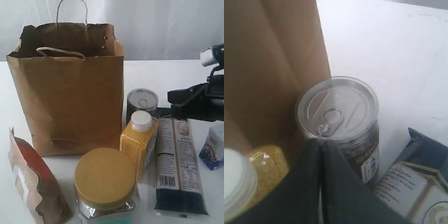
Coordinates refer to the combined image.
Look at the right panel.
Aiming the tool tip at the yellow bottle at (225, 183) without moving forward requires 2.2 inches to the left and 1.2 inches down.
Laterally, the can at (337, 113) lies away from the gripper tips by 0.6 inches to the right.
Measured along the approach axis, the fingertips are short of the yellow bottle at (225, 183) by 0.7 inches.
